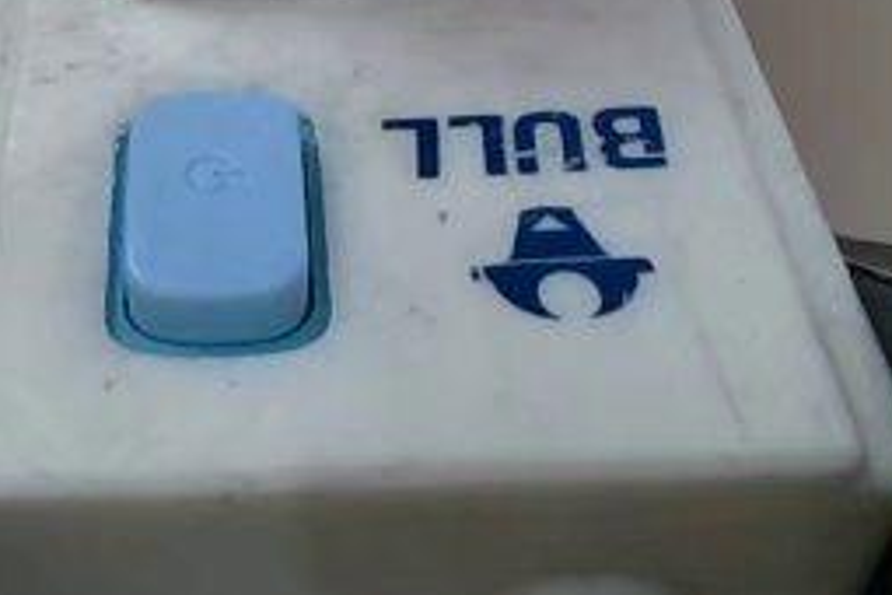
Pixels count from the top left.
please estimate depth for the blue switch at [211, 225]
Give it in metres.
It's roughly 0.078 metres from the lens.
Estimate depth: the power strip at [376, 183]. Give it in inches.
That's 3.3 inches.
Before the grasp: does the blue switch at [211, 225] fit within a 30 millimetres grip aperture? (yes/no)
Yes.
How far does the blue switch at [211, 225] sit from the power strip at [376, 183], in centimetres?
Straight line: 1.2 centimetres.
